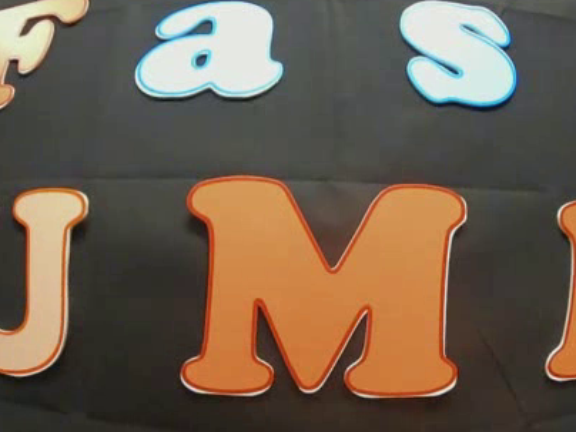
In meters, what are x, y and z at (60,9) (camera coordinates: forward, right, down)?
(0.670, -0.399, -0.434)

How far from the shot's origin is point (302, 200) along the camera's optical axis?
592 millimetres

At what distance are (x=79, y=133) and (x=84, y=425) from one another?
49.6cm

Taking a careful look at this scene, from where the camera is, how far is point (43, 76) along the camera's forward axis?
2.110ft

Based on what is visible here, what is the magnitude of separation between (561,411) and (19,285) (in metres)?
0.840

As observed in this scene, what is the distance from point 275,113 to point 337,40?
0.560 feet

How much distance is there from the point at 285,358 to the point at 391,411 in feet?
0.568

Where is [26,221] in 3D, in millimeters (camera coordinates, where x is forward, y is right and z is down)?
(591, -383, 3)

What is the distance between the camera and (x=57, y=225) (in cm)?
59.1

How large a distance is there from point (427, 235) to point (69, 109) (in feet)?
1.858

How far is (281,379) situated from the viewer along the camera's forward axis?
0.560 meters

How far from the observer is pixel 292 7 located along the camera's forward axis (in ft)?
2.172

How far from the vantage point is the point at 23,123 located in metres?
0.626

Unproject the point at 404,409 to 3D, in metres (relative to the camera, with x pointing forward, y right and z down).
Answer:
(0.558, 0.163, 0.298)

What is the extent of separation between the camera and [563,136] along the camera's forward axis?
0.589 meters

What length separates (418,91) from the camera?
0.629 metres

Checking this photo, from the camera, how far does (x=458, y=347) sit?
0.565 metres

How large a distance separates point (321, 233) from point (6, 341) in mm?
501
